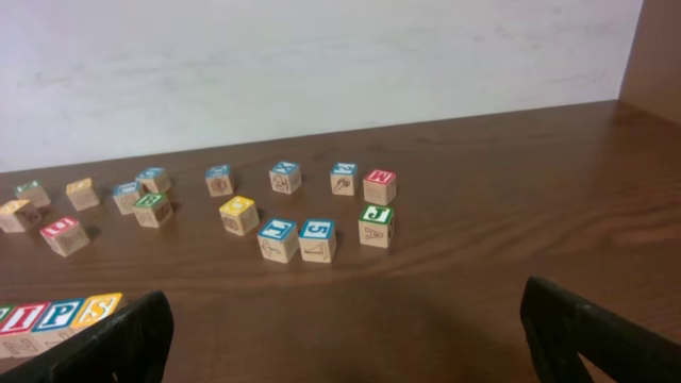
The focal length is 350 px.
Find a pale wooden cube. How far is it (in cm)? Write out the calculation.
Position in the image: (381, 180)
Edges: (364, 187), (395, 187)
Size in pixels = 395 − 364 = 31 px
True size ≈ 3.7 cm
Depth = focal length × true size / size in pixels = 350 × 3.7 / 31 = 41.8 cm
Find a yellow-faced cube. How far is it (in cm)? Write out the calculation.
Position in the image: (239, 218)
Edges: (223, 223), (255, 207)
Size in pixels = √((255 − 223)² + (223 − 207)²) = 36 px
True size ≈ 4.1 cm
Depth = focal length × true size / size in pixels = 350 × 4.1 / 36 = 39.9 cm
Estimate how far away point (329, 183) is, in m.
0.47
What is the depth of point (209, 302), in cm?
31.4
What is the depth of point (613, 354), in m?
0.06
